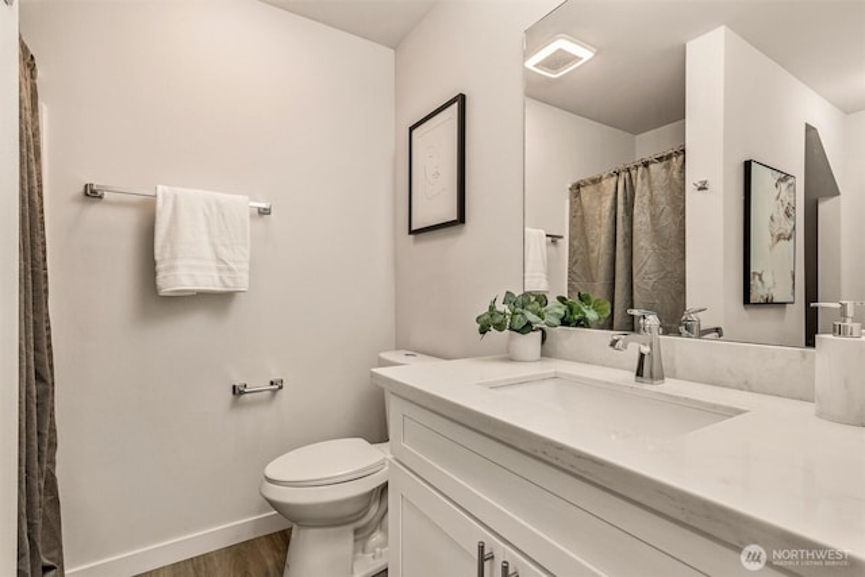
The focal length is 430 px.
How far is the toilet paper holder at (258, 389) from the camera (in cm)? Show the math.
Edges: (232, 391), (283, 383)
Physical size: about 21.1 cm
Size in the image = sqrt((283 - 232)^2 + (391 - 383)^2) = 52 px
Distance from the camera = focal length * physical size / size in the image = 430 * 21.1 / 52 = 174.5 cm
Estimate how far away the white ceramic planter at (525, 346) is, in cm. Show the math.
Edges: (507, 346), (542, 346)
Physical size: about 10.2 cm
Size in the image = 542 - 507 = 35 px
Distance from the camera = focal length * physical size / size in the image = 430 * 10.2 / 35 = 125.3 cm
